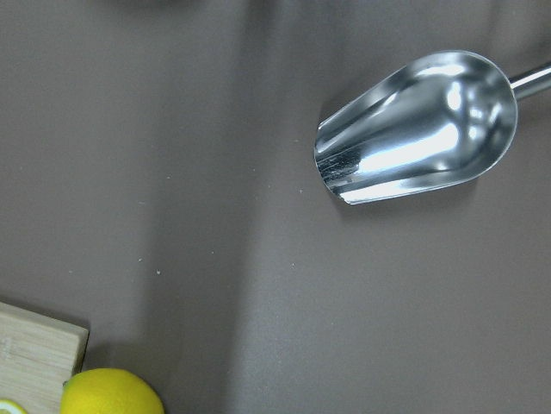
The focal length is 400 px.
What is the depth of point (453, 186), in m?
0.326
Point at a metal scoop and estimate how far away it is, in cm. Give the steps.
Location: (435, 125)
Opposite edges: (419, 59), (451, 185)
Size in the image = √((451 − 419)² + (185 − 59)²) = 130 px
Actual size ≈ 9.5 cm
Distance = focal length × actual size / size in the image = 400 × 9.5 / 130 = 29.2 cm
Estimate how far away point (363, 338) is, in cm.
33.9
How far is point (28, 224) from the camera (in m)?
0.351
